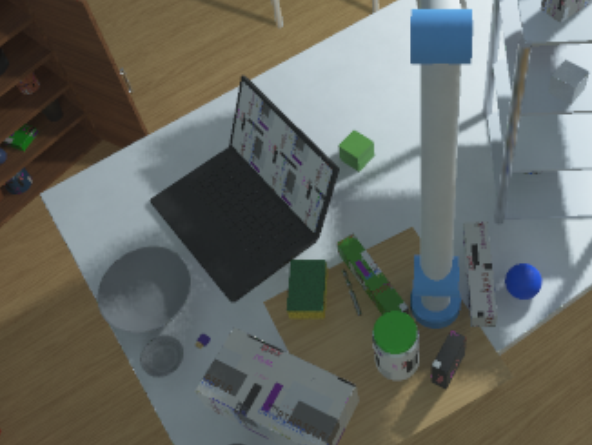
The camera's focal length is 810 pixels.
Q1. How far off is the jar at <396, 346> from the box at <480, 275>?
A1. approximately 0.8 feet

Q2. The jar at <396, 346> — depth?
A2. approximately 4.4 feet

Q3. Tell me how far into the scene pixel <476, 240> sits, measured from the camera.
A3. approximately 5.0 feet

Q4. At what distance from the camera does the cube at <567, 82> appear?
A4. approximately 4.1 feet

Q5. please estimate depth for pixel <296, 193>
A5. approximately 5.2 feet

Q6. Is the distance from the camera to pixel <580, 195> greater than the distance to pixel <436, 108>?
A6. yes

